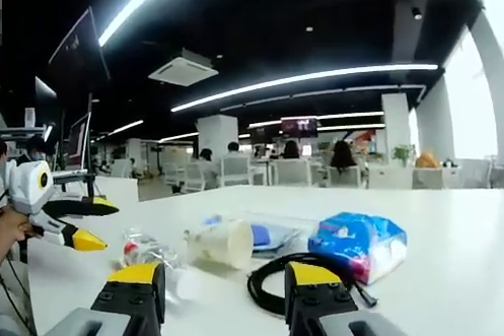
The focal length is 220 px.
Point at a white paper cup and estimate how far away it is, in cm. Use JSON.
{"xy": [224, 243], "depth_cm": 29.4}
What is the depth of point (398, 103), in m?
3.782
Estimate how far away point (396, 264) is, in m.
0.215
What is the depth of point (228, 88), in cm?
473.2
